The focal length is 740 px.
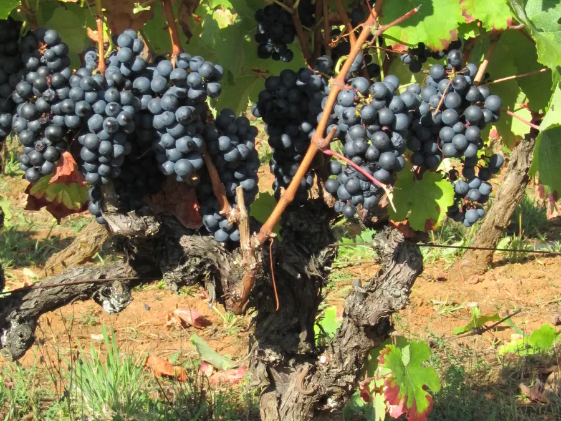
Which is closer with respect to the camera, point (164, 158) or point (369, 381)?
point (164, 158)

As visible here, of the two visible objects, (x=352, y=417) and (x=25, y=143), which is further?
(x=352, y=417)

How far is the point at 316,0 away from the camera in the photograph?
5.81 ft

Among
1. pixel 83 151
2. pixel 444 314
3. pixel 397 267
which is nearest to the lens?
pixel 83 151

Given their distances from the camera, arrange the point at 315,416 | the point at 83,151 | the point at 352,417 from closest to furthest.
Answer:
the point at 83,151 < the point at 315,416 < the point at 352,417

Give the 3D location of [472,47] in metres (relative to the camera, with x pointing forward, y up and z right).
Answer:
(1.78, 0.39, 0.46)

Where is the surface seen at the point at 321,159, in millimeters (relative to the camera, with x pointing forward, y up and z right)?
(1925, 131, 107)

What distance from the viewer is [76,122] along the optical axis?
1.47m

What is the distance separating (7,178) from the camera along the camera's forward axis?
6260mm

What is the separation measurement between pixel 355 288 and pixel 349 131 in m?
0.61

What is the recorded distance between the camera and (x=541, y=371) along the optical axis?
3442mm

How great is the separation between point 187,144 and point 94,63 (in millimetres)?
276

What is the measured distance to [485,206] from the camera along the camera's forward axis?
533 centimetres

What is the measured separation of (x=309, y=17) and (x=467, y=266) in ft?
10.0

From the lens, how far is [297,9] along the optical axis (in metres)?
1.74

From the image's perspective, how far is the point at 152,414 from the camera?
2.81 meters

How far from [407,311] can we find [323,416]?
1.93 m

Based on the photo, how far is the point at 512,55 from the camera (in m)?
1.84

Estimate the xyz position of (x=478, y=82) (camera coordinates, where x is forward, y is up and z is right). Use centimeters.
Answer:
(165, 28, 44)

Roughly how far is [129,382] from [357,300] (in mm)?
1414

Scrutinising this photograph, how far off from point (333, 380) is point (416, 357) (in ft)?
0.94

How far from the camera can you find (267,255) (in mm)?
1866
